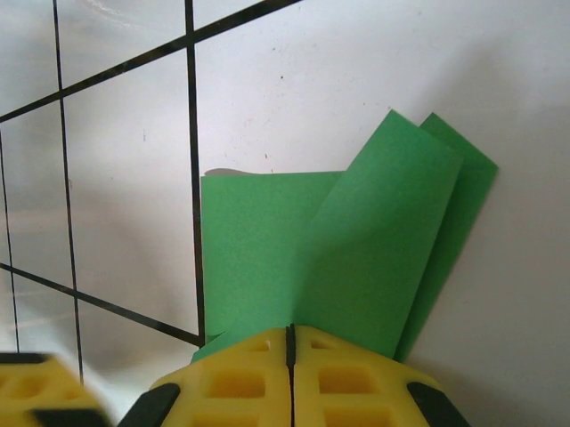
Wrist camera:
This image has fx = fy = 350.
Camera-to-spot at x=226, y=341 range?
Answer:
0.111 metres.
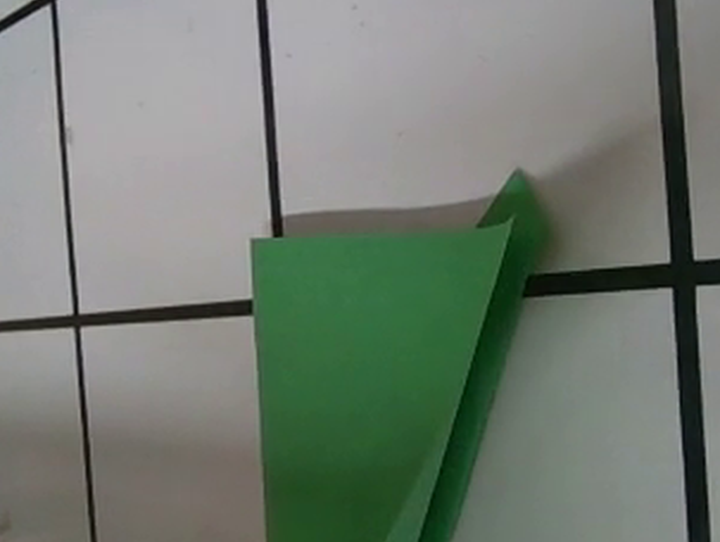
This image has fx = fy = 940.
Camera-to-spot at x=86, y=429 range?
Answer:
0.290 metres.
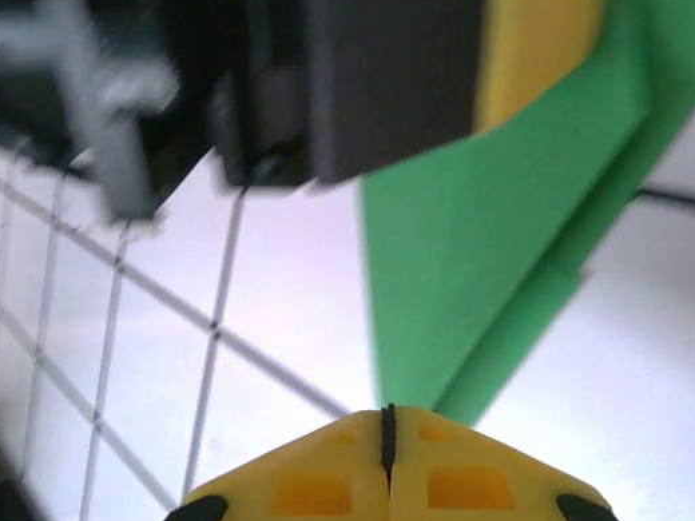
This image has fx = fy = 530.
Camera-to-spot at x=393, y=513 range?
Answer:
0.061 metres.
